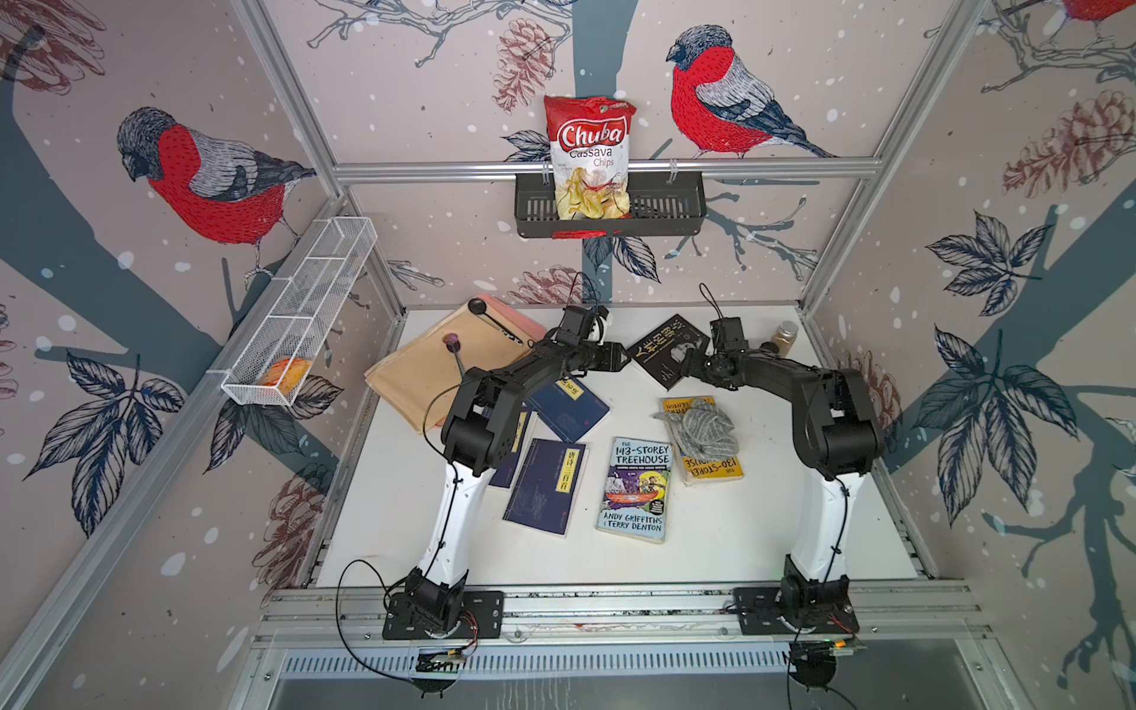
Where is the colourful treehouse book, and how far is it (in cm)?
(637, 473), 89.0 cm
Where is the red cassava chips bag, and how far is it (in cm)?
(590, 158), 83.4 cm
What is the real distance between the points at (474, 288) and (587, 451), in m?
0.594
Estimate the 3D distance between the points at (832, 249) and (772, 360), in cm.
57.8
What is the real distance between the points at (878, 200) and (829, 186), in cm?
10.9
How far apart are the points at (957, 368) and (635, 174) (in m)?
0.711
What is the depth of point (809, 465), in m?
0.583
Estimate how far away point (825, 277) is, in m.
1.177
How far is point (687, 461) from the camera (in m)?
0.894
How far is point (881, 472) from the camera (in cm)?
96.9
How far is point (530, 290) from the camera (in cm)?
124.7
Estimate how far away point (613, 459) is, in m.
0.919
